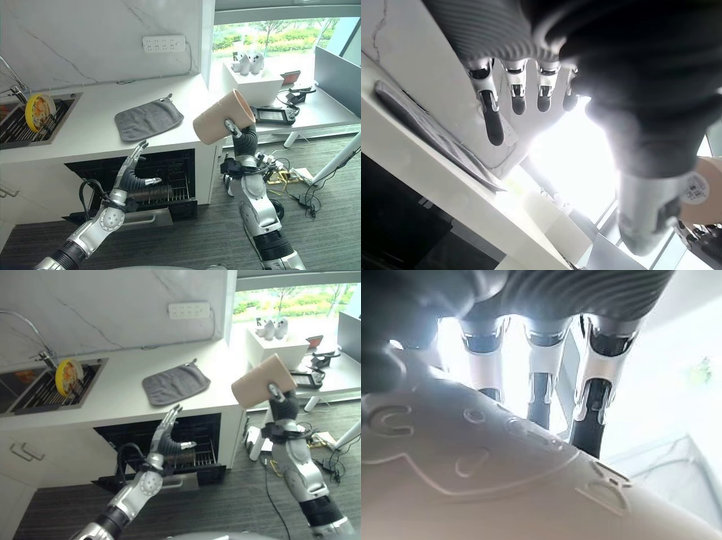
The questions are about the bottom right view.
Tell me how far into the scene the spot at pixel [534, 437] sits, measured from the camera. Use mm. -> 95 mm
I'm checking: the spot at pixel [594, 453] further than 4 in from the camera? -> yes
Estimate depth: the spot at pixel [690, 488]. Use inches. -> 29.6 in
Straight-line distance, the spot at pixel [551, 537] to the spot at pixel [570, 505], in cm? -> 1.1 cm
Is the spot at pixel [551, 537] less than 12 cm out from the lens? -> yes
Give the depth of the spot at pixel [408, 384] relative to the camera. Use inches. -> 3.4 in
